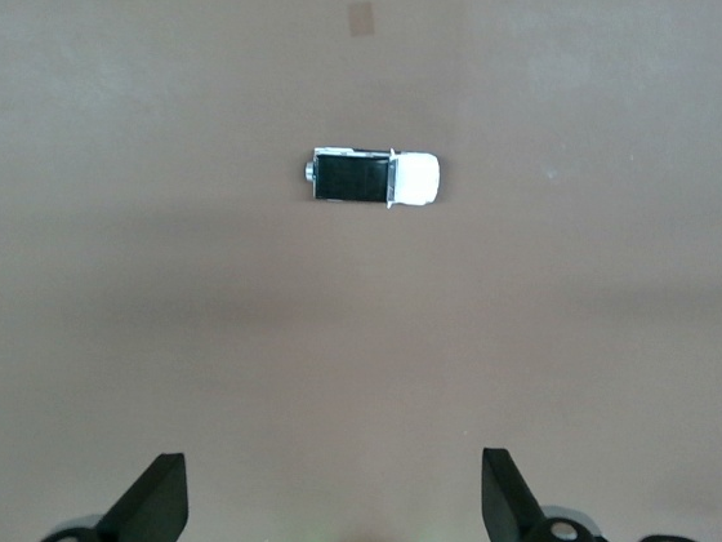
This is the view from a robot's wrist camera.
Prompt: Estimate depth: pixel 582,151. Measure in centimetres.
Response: roughly 51.0 cm

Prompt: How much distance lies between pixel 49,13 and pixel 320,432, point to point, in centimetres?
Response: roughly 53.4 cm

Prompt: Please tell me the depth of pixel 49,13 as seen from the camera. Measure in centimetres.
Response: roughly 49.3 cm

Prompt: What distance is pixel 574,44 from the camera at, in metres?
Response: roughly 0.482 m

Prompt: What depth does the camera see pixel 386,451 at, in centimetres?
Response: roughly 61.8 cm

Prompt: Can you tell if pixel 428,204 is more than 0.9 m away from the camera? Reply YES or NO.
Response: NO

